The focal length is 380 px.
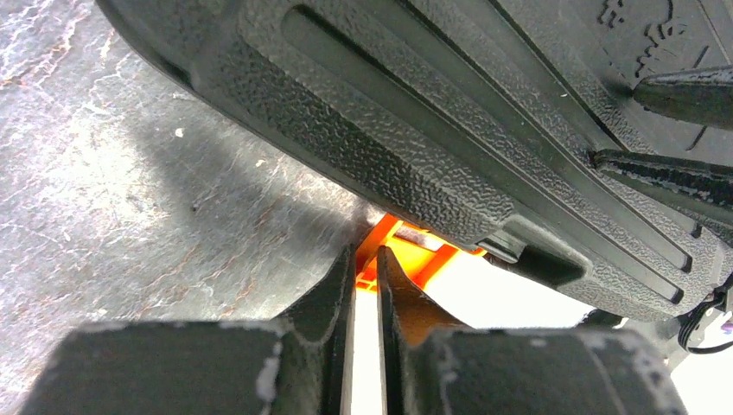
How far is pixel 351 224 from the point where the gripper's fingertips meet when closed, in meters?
0.014

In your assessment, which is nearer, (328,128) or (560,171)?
(328,128)

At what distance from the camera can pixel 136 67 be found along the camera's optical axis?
0.104m

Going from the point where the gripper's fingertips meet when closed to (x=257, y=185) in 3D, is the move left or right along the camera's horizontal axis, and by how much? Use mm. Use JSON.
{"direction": "left", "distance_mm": 38}

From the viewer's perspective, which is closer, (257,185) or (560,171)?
(560,171)

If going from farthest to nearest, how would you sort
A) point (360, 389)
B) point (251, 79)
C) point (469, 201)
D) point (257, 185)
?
point (360, 389), point (257, 185), point (469, 201), point (251, 79)

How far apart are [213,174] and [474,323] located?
0.153 m

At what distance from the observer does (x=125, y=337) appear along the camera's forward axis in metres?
0.033

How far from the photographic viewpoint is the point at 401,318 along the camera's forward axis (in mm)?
78

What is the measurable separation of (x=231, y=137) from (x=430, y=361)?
108mm

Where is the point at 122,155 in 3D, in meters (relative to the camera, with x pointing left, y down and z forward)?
(0.074, -0.016, 0.110)

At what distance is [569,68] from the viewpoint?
87mm

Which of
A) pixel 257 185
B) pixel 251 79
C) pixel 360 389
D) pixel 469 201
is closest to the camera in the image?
pixel 251 79

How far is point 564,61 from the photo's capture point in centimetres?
8.5

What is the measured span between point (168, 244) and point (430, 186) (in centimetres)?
9.2

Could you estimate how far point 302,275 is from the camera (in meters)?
0.148

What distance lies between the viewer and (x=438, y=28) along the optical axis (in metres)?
0.069

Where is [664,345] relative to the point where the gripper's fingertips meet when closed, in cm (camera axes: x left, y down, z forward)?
(-24.6, 9.5, 16.0)

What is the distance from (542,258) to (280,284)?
9.5 centimetres

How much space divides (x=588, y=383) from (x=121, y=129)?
4.91 inches

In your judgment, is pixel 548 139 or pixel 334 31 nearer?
pixel 334 31

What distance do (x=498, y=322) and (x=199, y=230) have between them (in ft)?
0.541

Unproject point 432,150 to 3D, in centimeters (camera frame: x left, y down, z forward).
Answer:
(-1.2, -1.2, 7.6)

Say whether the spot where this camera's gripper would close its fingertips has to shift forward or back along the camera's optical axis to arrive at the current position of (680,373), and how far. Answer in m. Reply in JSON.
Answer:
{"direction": "forward", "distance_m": 0.195}

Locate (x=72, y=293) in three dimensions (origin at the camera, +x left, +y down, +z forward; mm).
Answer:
(93, 26, 115)

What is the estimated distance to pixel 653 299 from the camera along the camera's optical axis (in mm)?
137

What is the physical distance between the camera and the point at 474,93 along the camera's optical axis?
7.7 cm
